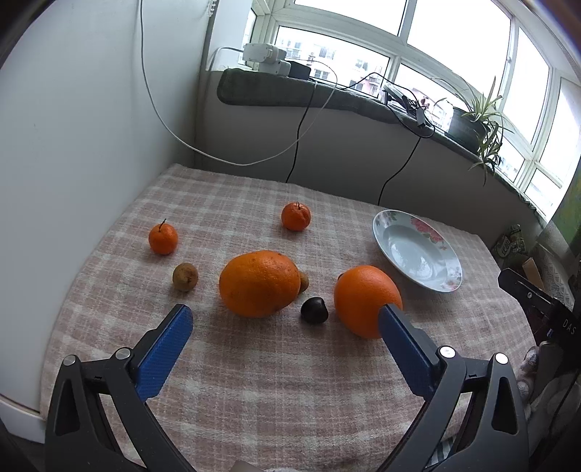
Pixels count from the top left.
How wide must the gripper open to fit around the large oblong orange citrus fruit?
a. 25 mm
b. 113 mm
c. 42 mm
d. 69 mm

d

I want to know how far the large oblong orange citrus fruit is from the camera.
a. 283 mm
b. 171 mm

b

